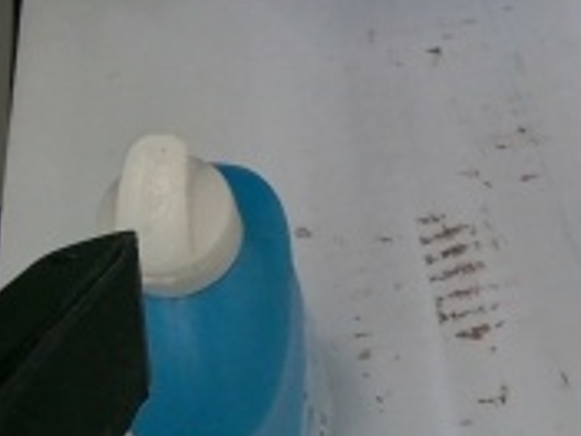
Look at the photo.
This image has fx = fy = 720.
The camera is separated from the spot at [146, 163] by 6.6 in.
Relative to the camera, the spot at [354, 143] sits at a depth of 16.0 in.
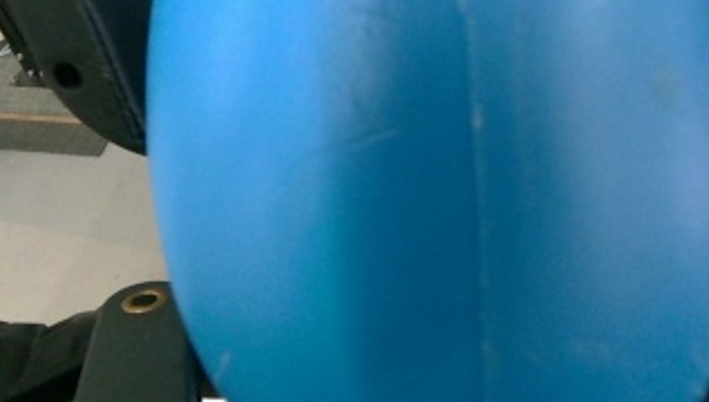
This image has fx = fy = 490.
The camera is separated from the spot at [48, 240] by 46.4 in.
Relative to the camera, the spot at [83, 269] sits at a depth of 44.4 in.
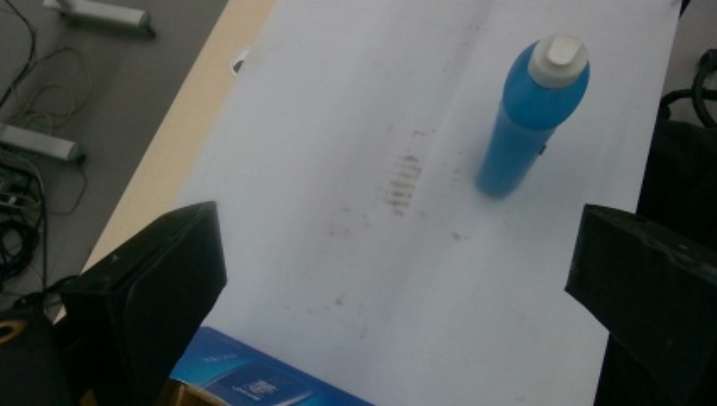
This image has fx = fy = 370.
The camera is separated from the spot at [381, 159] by 17.1 in.
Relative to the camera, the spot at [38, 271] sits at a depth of 48.3 in.
